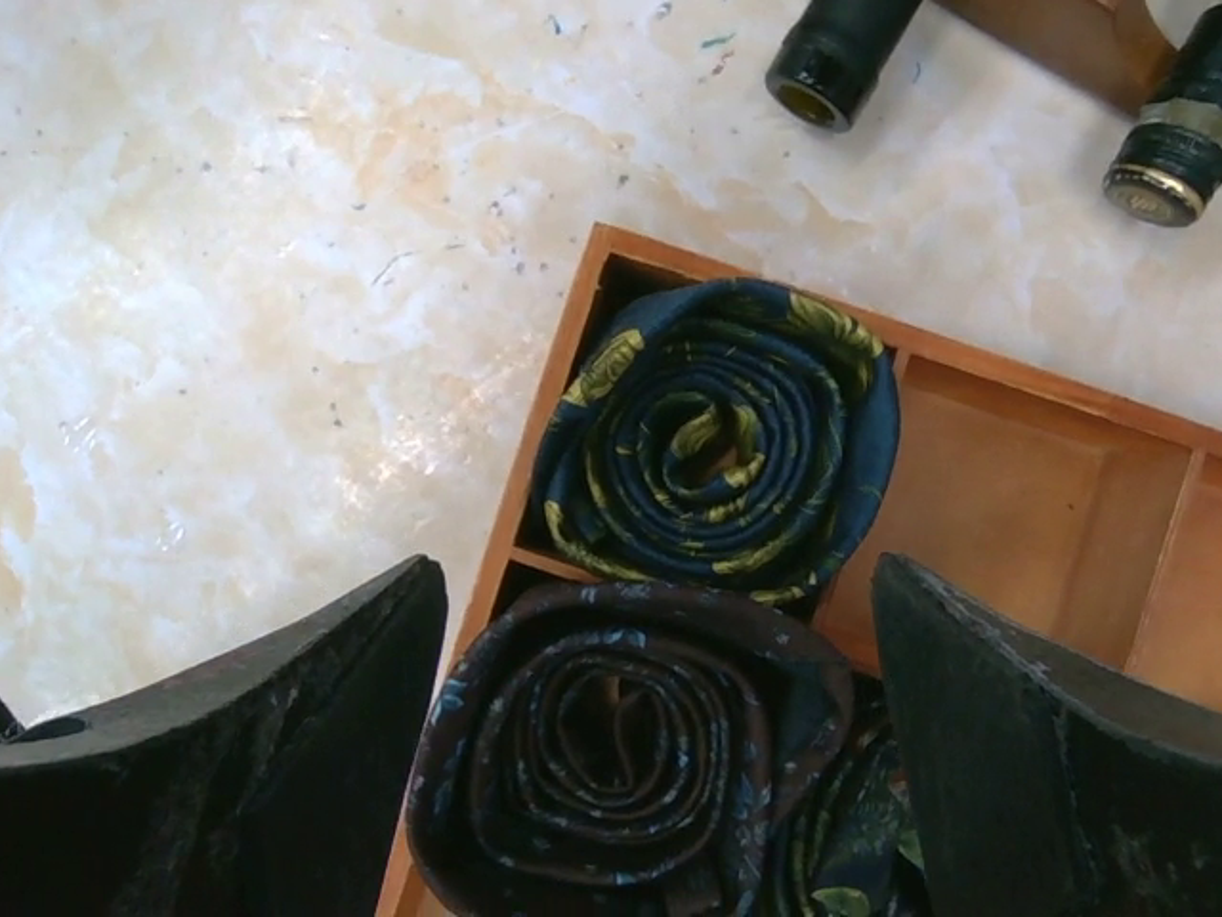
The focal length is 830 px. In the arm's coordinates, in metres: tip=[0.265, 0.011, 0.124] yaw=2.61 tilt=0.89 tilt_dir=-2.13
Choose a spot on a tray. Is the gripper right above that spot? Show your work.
Tray: at (1054, 497)
Going straight down, the gripper lands at: (654, 550)
Gap right in the image: about 0.128 m
Gap up in the image: about 0.013 m
Image right, in the arm's axes = (cos(yaw), sin(yaw)) = (cos(2.61), sin(2.61)) = (-0.862, 0.507)
Image up, in the arm's axes = (-sin(yaw), cos(yaw)) = (-0.507, -0.862)
Move = gap right * image right + gap up * image up = 0.128 * (-0.862, 0.507) + 0.013 * (-0.507, -0.862) = (-0.117, 0.054) m
New position = tip + move = (0.265, 0.011) + (-0.117, 0.054) = (0.148, 0.065) m
Distance to move = sqrt((-0.117)^2 + 0.054^2) = 0.129 m
Lined up (within 0.02 m)? 0.129 >= 0.02, so no
